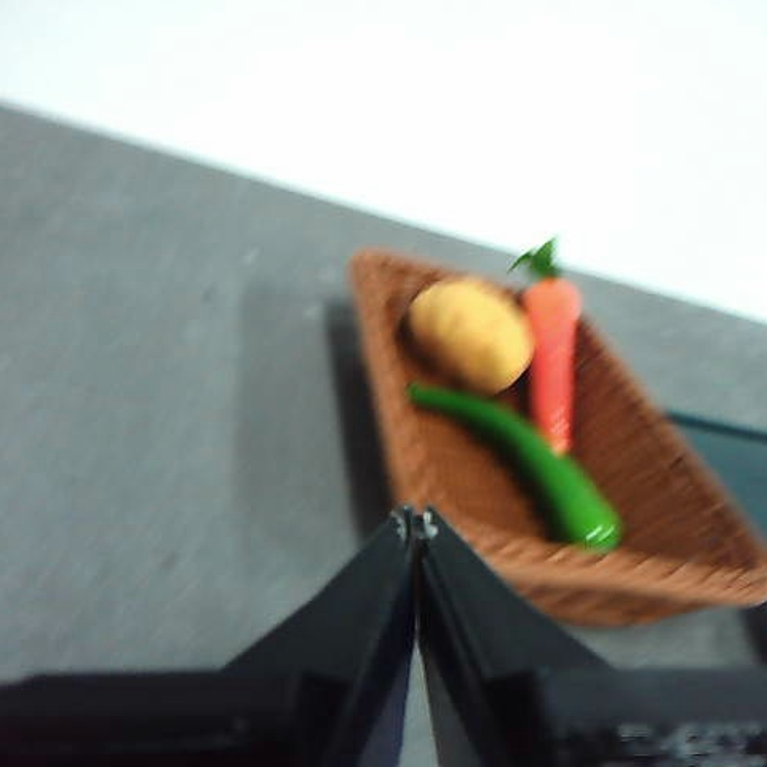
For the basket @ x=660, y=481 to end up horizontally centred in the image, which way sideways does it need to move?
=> left
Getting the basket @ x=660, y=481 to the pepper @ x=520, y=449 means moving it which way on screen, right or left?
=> left
